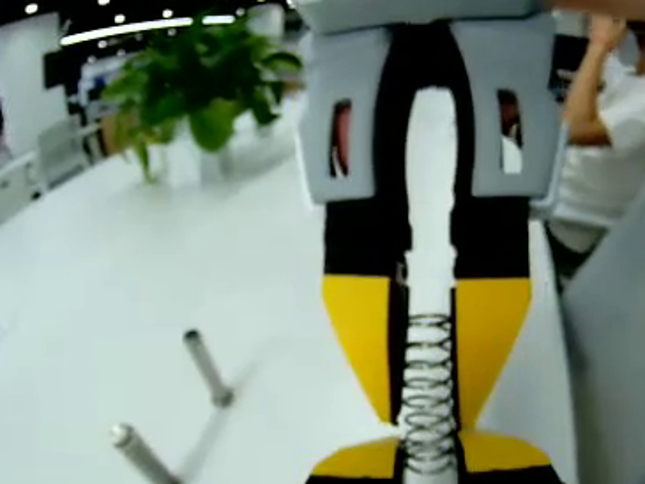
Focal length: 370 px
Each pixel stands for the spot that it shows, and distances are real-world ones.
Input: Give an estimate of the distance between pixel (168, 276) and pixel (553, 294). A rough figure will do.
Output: 377 mm.
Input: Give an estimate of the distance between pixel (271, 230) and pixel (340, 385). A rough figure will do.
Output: 246 mm.
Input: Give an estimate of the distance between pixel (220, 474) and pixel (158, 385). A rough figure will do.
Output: 94 mm.
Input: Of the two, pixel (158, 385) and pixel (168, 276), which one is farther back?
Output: Pixel (168, 276).
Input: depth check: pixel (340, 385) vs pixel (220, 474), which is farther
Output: Pixel (340, 385).
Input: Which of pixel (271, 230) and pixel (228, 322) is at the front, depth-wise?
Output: Pixel (228, 322).
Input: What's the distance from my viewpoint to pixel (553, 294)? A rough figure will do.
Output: 272 mm.
